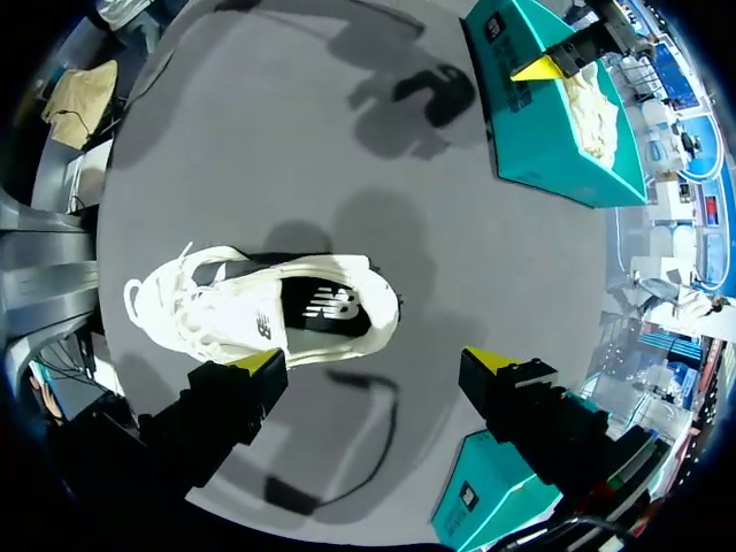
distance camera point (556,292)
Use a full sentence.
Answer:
The depth of point (556,292) is 32.5 cm.
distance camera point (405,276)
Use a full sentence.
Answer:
The depth of point (405,276) is 27.7 cm.
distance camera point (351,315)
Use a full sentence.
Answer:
The depth of point (351,315) is 22.8 cm.
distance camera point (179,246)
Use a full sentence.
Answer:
The depth of point (179,246) is 22.6 cm.
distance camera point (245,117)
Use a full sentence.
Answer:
The depth of point (245,117) is 23.0 cm.
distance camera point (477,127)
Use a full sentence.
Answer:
The depth of point (477,127) is 28.3 cm.
